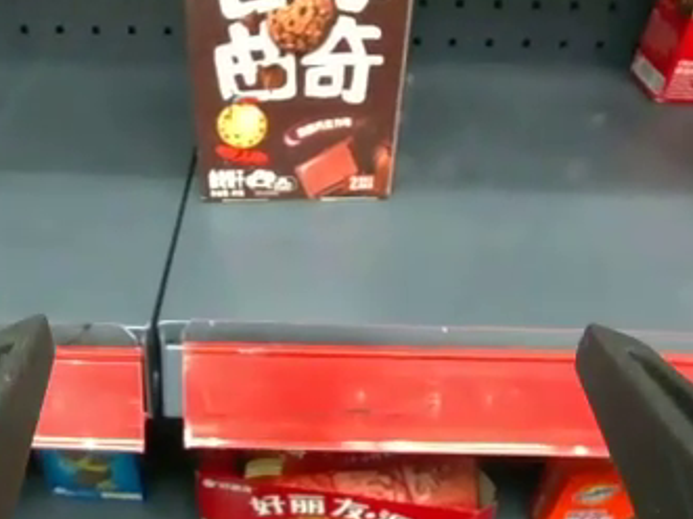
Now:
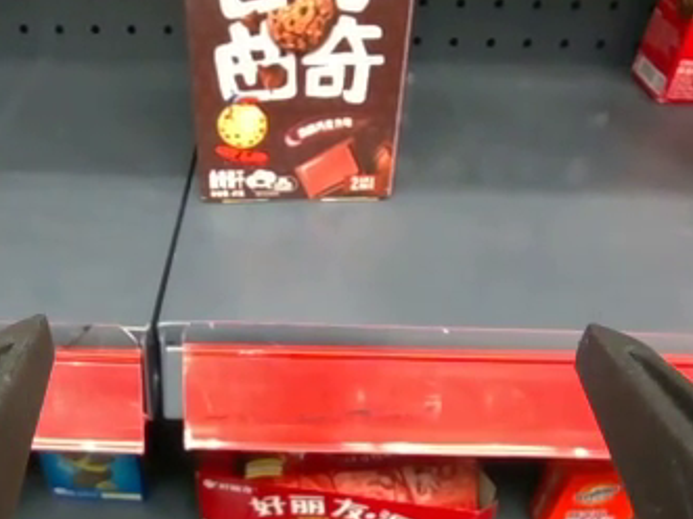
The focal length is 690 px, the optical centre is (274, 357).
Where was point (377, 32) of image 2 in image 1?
[376, 32]
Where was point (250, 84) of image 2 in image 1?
[249, 84]
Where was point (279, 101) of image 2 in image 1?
[278, 101]
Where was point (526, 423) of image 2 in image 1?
[525, 422]
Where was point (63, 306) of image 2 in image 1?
[63, 305]
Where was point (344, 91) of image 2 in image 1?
[343, 91]
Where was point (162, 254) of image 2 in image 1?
[162, 253]
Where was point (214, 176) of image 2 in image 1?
[214, 176]
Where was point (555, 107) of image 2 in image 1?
[554, 107]
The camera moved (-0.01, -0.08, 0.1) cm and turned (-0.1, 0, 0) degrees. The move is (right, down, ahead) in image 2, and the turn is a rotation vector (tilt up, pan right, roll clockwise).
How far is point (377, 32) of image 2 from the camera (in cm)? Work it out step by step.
In image 1: (376, 32)
Lens distortion: small
Without the rotation = (376, 32) rotated by (0.1, 0, 0) degrees = (376, 31)
Parallax in x = 376 - 377 = -1 px, too small to triangulate
Depth by eye: about 30.0 cm
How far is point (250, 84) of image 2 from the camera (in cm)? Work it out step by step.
In image 1: (249, 84)
Lens distortion: small
Without the rotation = (249, 84) rotated by (0.1, 0, 0) degrees = (249, 83)
Parallax in x = 249 - 250 = -1 px, too small to triangulate
Depth by eye: about 30.9 cm
